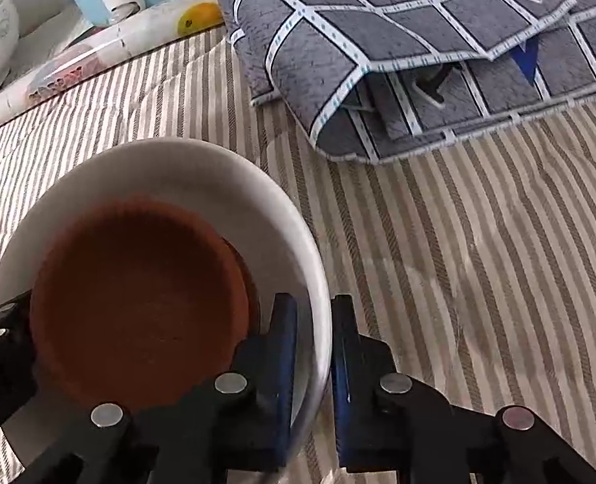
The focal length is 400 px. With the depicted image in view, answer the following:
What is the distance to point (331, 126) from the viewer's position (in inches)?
6.40

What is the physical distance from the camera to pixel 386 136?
17.1 cm

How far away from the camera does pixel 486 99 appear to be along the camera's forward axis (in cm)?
16.9

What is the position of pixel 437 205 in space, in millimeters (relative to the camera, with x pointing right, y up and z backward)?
(59, 15, -161)

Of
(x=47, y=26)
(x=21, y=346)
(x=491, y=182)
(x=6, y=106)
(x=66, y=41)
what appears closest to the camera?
(x=21, y=346)

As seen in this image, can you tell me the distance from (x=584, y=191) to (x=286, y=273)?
140 millimetres

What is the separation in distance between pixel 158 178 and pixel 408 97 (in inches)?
4.50

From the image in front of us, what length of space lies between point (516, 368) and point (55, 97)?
34.7cm

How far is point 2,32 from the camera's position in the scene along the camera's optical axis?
261mm

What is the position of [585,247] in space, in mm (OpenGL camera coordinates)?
(122, -5, -137)

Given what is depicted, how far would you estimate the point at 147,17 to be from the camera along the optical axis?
0.745 ft

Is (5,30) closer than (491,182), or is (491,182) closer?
(491,182)

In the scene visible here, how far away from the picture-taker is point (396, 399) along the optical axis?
0.074 m

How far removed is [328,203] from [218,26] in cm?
16.7

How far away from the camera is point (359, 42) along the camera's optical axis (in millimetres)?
128

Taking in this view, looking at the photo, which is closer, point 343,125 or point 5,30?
point 343,125

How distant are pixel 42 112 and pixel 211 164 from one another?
0.788ft

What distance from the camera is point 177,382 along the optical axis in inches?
4.51

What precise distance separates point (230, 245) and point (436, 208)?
8.9 cm

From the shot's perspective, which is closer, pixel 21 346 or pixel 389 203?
pixel 21 346

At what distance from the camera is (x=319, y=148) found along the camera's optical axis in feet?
0.483

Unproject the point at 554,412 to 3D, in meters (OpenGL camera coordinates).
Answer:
(0.095, -0.067, -0.117)

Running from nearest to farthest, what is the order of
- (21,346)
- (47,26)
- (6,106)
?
(21,346), (6,106), (47,26)
